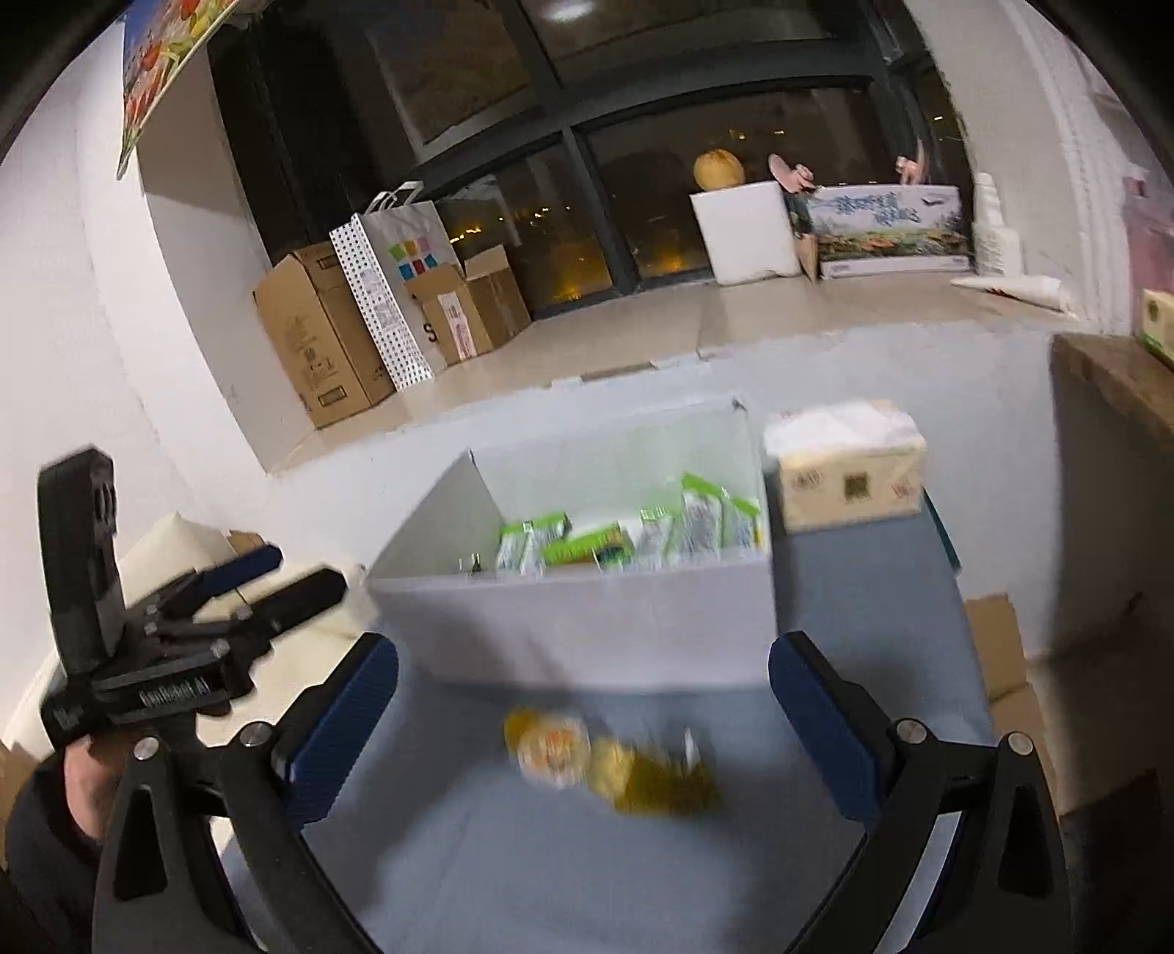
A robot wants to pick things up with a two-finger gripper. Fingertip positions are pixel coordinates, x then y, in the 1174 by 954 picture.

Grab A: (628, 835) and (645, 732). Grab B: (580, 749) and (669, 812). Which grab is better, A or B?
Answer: A

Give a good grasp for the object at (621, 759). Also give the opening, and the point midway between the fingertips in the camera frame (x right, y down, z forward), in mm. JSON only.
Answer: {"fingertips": [[585, 812], [617, 734]], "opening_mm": 58, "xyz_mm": [15, 165, 247]}

